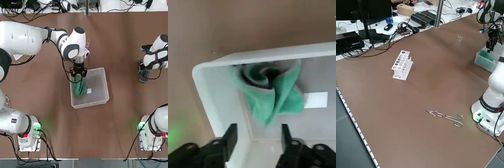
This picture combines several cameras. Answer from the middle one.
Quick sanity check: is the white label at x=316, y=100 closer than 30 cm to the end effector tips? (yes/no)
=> yes
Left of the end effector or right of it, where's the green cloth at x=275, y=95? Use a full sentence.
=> The side of the gripper that the green cloth at x=275, y=95 is on is the right.
